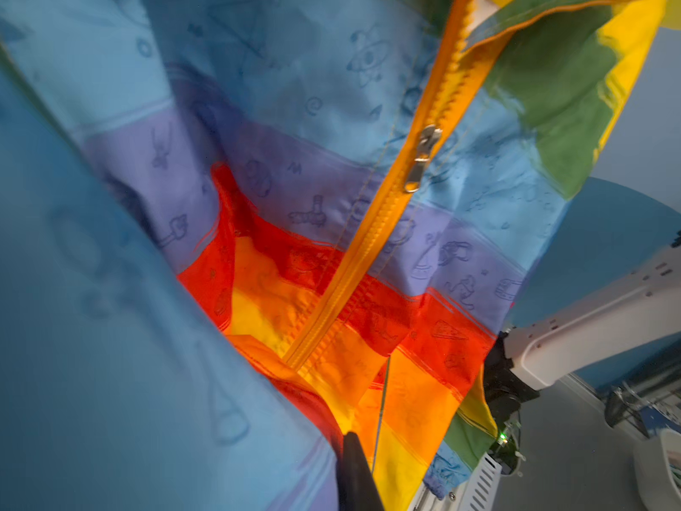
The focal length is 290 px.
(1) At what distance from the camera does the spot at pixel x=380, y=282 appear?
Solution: Approximately 201 millimetres.
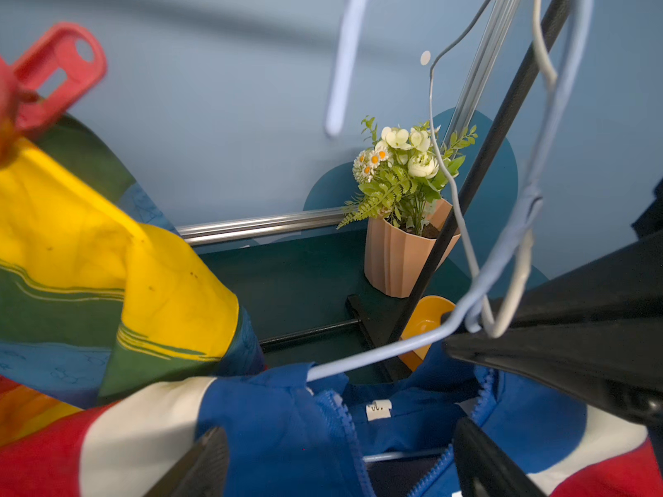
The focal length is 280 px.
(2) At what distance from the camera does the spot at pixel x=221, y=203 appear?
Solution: Approximately 628 millimetres.
